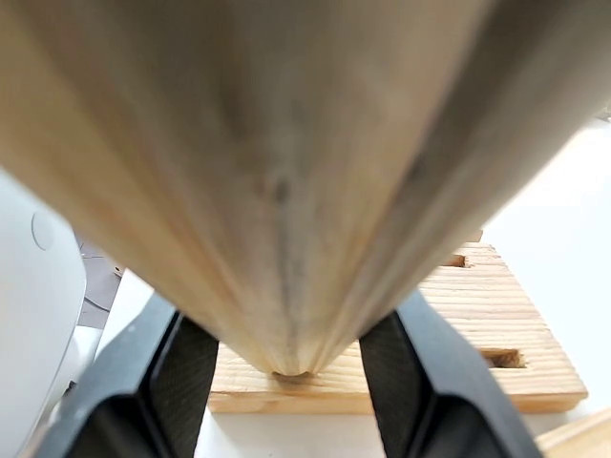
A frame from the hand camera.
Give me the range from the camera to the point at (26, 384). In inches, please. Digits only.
5.0

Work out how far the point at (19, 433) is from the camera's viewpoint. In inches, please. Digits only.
4.9

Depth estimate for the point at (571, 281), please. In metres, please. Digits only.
0.246

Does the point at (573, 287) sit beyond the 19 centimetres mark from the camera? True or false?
True

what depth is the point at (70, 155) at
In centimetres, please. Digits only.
3.6

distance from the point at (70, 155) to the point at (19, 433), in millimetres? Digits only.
160

